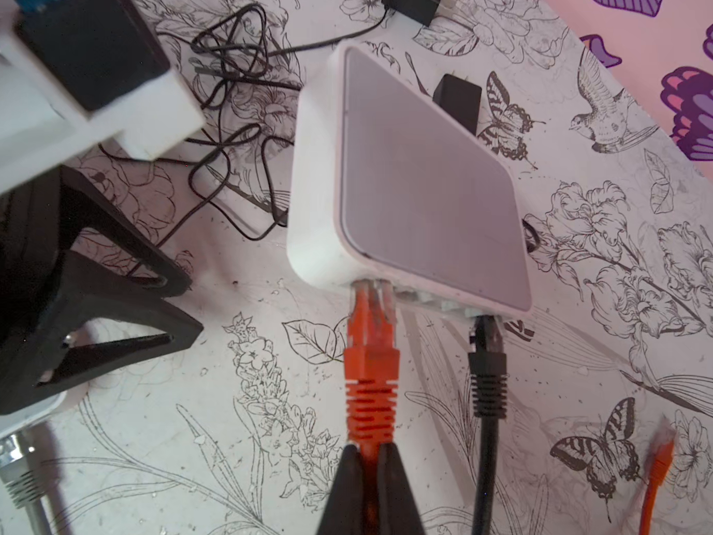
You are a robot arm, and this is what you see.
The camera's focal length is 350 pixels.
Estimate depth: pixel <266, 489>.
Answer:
Around 217 millimeters
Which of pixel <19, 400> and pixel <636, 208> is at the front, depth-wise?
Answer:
Pixel <19, 400>
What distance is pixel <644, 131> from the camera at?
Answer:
Around 353 millimeters
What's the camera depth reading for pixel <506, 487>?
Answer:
Around 247 millimeters
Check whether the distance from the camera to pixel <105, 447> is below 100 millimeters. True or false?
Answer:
False
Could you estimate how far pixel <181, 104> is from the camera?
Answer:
Around 120 millimeters
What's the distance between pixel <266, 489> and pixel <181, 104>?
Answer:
Around 203 millimeters
